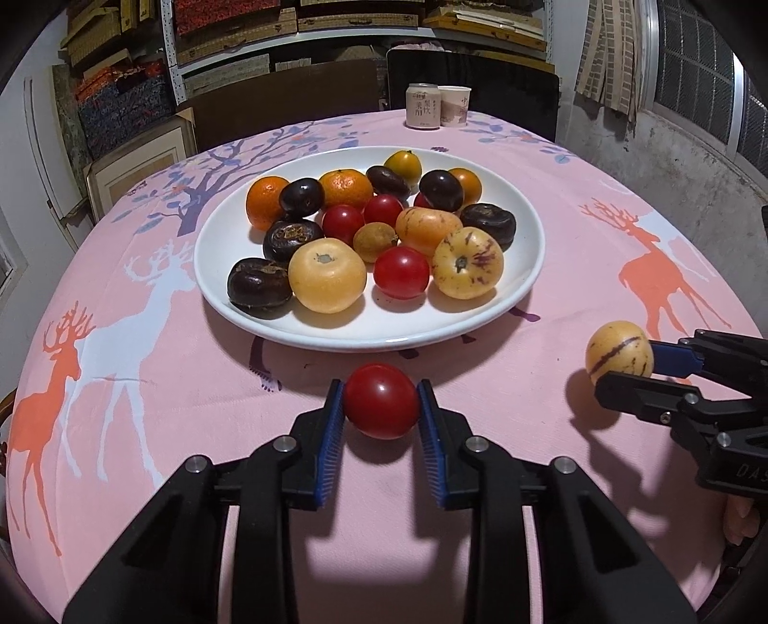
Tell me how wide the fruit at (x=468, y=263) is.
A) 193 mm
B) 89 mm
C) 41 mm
C)
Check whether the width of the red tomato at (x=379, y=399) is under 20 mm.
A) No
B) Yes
A)
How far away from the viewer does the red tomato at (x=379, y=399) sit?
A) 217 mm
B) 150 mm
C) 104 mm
C)
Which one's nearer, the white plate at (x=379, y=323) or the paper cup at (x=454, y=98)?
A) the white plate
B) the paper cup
A)
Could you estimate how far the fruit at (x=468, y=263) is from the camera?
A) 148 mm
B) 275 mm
A)
